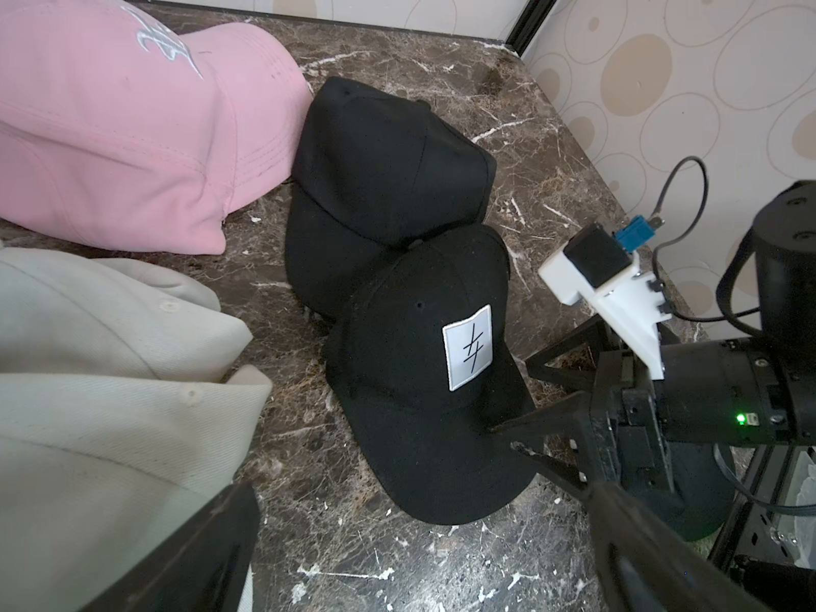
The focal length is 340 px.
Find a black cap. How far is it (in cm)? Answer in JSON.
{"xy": [415, 342], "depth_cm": 23.2}
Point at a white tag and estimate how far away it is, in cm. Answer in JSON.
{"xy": [466, 334], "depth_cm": 24.8}
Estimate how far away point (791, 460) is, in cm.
47.3
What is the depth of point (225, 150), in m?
0.264
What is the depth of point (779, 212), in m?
0.154
